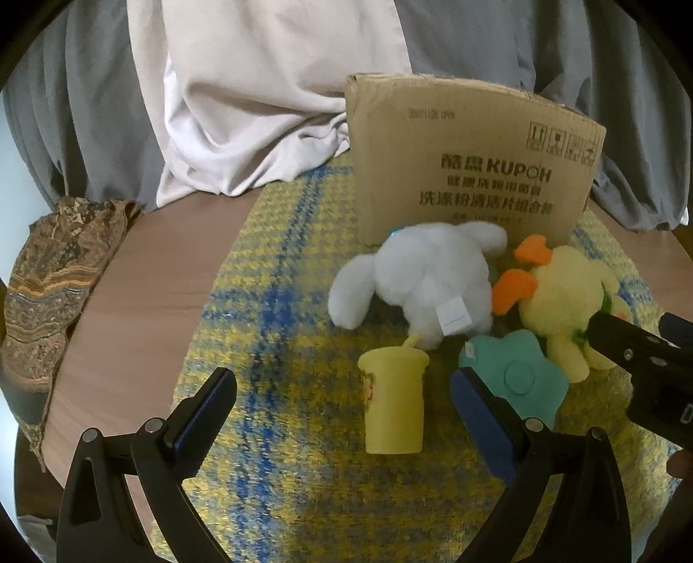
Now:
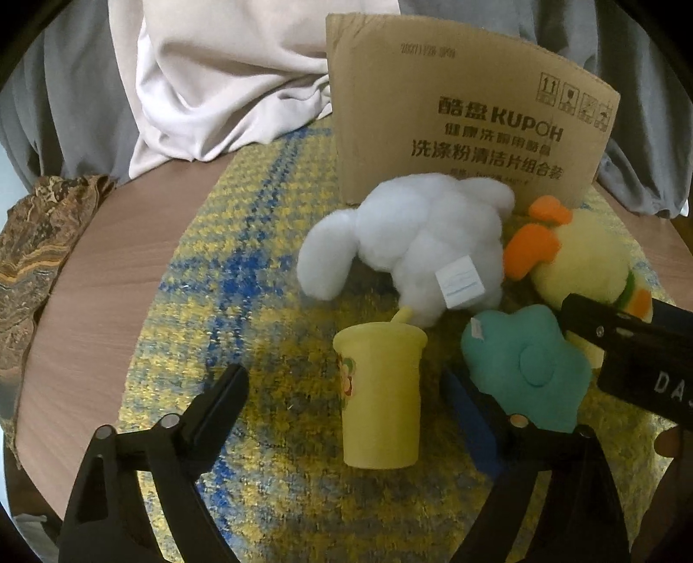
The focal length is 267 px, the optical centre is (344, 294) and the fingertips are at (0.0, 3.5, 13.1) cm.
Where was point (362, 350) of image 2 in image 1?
[380, 368]
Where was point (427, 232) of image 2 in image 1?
[430, 275]
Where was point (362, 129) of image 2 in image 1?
[378, 184]
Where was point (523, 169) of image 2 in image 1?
[516, 209]
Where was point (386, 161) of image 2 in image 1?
[398, 209]
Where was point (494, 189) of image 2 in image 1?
[489, 232]
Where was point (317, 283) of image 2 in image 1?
[344, 315]
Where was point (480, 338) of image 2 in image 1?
[473, 358]
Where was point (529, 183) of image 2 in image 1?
[522, 220]
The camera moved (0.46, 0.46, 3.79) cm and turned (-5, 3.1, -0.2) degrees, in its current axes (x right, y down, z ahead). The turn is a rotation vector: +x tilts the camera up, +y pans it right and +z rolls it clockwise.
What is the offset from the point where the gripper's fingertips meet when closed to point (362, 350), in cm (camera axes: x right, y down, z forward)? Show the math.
In image 1: (380, 368)
Lens distortion: small
With the camera's turn undone = (380, 368) rotated by (5, -3.1, 0.2) degrees = (365, 343)
Disparity in y = 343 − 350 = -7 px, too small to triangulate
Estimated depth ≈ 10.0 cm
Right of the camera = (x − centre x) × depth ÷ focal length = (362 − 344) × 10.0 ÷ 267 = 0.7 cm
Down from the camera = (y − centre y) × depth ÷ focal length = (350 − 294) × 10.0 ÷ 267 = 2.1 cm
From the fingertips = (right, down, depth) − fingertips = (0.7, 2.1, 10.0) − (0.0, 3.5, 13.1) = (0.7, -1.4, -3.1) cm
Would closing now pinch that exact spot? no
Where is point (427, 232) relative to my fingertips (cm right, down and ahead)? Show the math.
In image 1: (430, 275)
Lens distortion: too large to triangulate
Estimated depth ≈ 11.3 cm
Right of the camera ≈ 3.7 cm
Down from the camera ≈ -2.8 cm
From the fingertips = (right, down, depth) − fingertips = (3.7, -2.8, 11.3) − (0.0, 3.5, 13.1) = (3.7, -6.3, -1.8) cm
Would closing now pinch that exact spot? no
